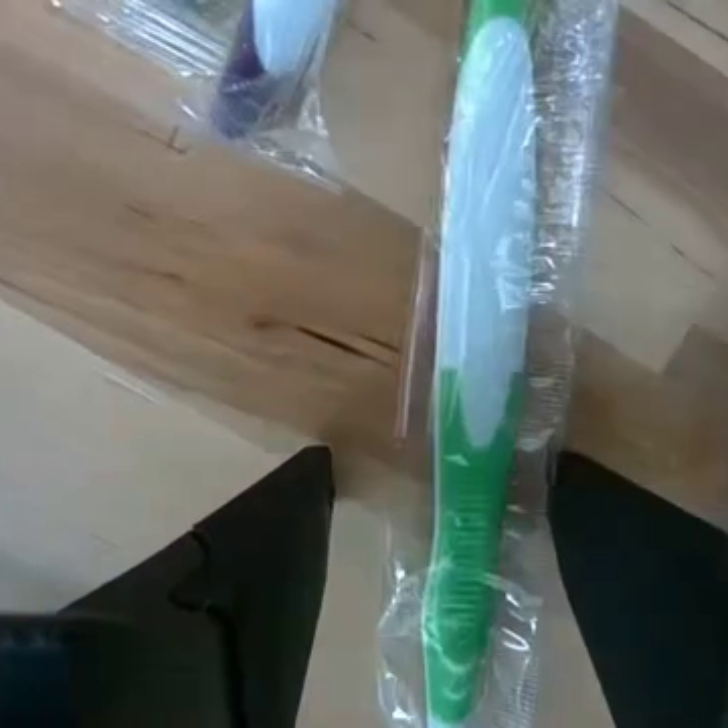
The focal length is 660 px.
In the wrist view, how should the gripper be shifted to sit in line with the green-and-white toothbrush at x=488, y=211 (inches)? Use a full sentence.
The alignment correction needed for the green-and-white toothbrush in the gripper's frame is 0 inches right and 2 inches up.
